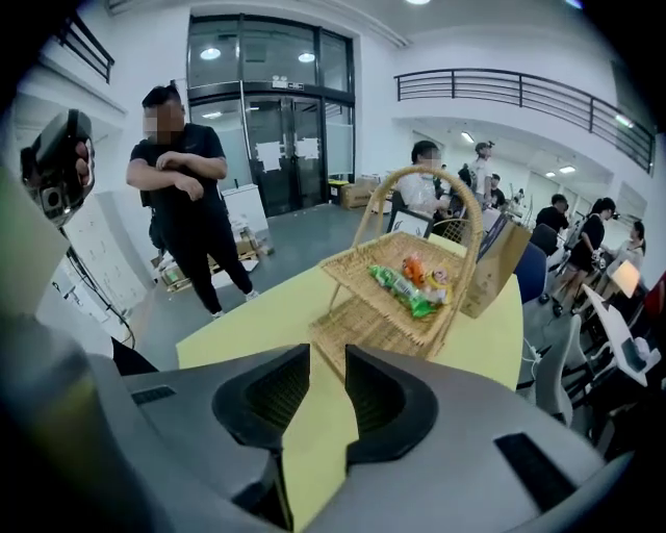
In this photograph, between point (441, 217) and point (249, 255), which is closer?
point (441, 217)

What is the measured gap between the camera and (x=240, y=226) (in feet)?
5.713

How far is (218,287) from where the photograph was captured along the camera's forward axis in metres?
1.522

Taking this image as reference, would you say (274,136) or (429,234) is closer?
(429,234)

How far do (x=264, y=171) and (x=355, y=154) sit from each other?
7.124 feet

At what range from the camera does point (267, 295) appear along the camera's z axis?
1.519 feet

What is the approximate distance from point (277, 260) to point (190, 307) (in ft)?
3.670

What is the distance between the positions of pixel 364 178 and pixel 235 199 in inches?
101.62

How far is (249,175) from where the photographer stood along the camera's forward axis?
2.450 meters

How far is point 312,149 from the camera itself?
2791 mm

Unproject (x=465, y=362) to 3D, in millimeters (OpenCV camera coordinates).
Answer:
(316, 222, 268)

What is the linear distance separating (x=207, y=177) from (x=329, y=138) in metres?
3.320

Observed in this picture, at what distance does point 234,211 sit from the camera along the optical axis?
2.234m

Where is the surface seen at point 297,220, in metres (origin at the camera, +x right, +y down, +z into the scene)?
(-0.631, -0.906, 2.888)

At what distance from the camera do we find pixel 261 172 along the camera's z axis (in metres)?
2.525

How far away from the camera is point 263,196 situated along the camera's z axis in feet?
9.126

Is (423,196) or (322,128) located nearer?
(423,196)

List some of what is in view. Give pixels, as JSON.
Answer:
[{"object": "brown cardboard box", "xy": [498, 267]}]
